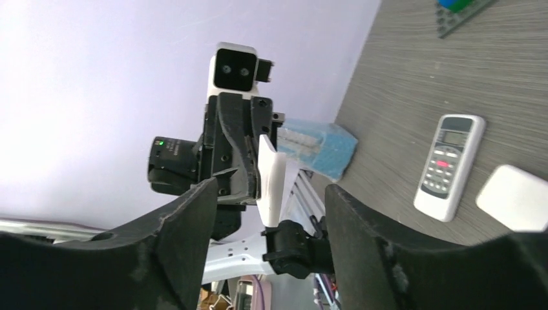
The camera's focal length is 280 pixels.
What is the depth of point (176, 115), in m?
0.68
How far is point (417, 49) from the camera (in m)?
0.46
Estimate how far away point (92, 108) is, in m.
0.64
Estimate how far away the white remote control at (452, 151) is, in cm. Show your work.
Real span ≈ 13.1 cm
Opposite edges: (430, 215), (465, 115)
Span in pixels = √((465 - 430)² + (215 - 115)²) = 106 px
Distance from the camera = focal length · real span / span in pixels = 280 · 13.1 / 106 = 34.6 cm
